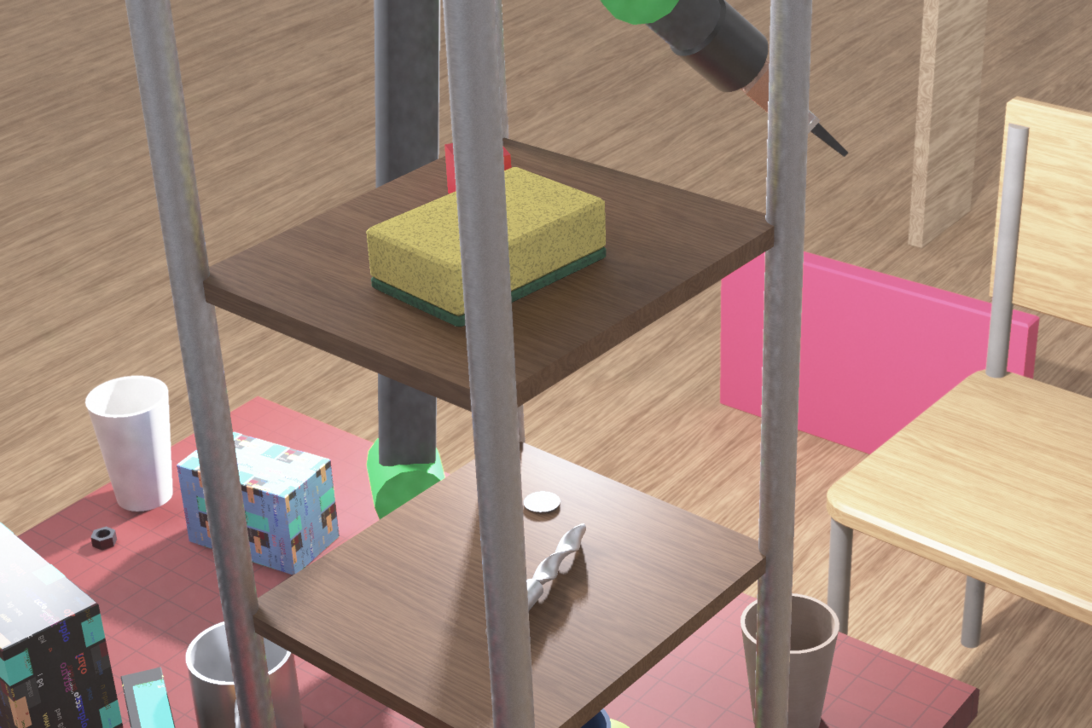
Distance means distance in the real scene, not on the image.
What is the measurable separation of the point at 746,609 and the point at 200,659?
0.404 m

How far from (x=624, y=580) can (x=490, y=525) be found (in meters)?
0.244

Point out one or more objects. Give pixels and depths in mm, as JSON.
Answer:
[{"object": "nut", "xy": [103, 538], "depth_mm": 1574}, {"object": "sponge", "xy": [537, 245], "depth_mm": 940}]

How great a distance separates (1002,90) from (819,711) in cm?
354.3

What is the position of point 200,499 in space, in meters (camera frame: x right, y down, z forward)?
(-0.297, 0.117, 1.547)

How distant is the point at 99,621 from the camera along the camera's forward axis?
3.244 feet

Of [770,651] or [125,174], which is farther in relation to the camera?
[125,174]

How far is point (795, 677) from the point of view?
1286mm

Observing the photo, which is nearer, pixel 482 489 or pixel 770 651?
pixel 482 489

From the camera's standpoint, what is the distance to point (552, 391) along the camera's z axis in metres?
3.356

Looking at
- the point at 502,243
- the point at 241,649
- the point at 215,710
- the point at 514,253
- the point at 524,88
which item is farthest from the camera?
the point at 524,88

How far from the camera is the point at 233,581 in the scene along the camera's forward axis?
107.2cm

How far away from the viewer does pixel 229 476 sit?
3.409ft

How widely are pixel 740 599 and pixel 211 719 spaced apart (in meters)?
0.444

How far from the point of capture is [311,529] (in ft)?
5.045

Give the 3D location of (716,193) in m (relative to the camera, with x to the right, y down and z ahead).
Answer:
(0.389, -0.391, 4.112)

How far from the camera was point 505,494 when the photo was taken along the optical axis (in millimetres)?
870

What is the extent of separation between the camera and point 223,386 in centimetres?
101.5
